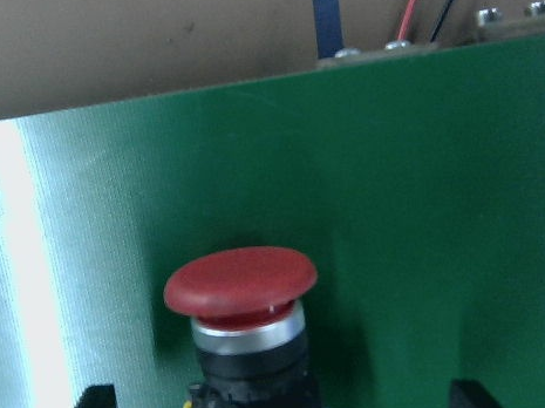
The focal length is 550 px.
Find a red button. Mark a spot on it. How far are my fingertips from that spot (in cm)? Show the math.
Where the fingertips would meet: at (279, 394), depth ≈ 16.0 cm
Red button: at (227, 285), depth ≈ 13.8 cm
Forward = object depth - fingertip depth = 13.8 - 16.0 = -2.2 cm
Right of the fingertips ≈ -1.5 cm
Down from the fingertips ≈ -3.6 cm
Total distance = sqrt(forward^2 + right^2 + down^2) = sqrt((-2.2)^2 + (-1.5)^2 + (-3.6)^2) = 4.5 cm
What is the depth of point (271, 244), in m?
0.16
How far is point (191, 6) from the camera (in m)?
0.22
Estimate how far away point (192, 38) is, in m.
0.22
